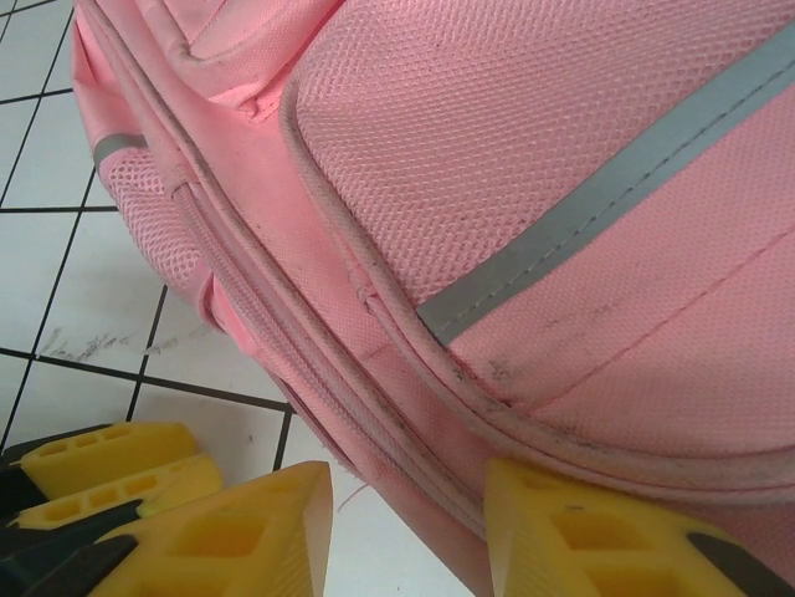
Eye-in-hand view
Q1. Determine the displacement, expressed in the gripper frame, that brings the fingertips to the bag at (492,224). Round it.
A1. 2 cm to the right, 5 cm up, 2 cm forward.

